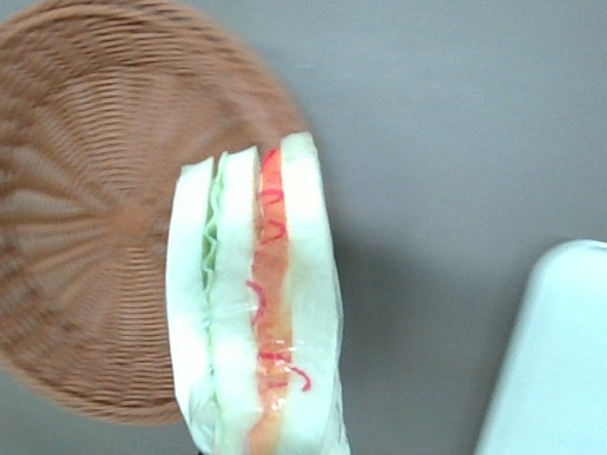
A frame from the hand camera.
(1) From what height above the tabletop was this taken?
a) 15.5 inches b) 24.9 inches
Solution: a)
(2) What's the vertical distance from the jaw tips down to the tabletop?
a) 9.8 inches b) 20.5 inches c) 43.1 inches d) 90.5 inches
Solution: a)
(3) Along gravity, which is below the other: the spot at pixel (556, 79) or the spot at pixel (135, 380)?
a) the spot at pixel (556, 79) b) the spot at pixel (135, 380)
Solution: a)
